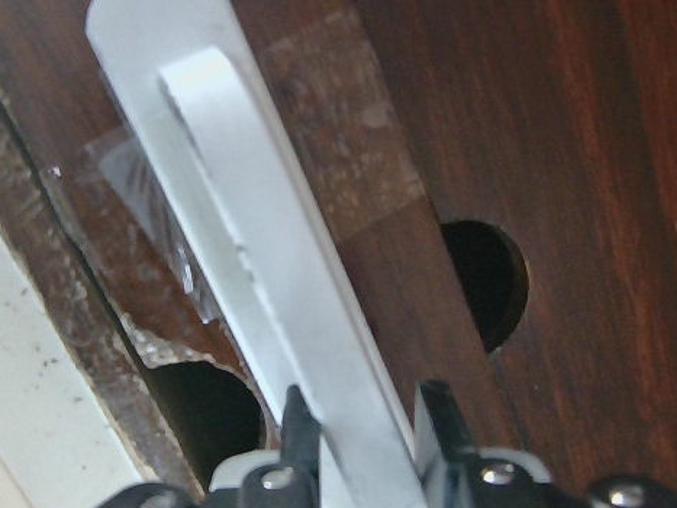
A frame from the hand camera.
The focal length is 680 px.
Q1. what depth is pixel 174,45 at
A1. about 13.7 cm

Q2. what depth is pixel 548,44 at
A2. about 16.8 cm

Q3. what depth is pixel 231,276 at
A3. about 14.9 cm

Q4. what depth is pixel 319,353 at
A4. about 13.1 cm

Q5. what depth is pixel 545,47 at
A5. about 16.8 cm

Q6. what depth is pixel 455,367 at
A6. about 18.1 cm

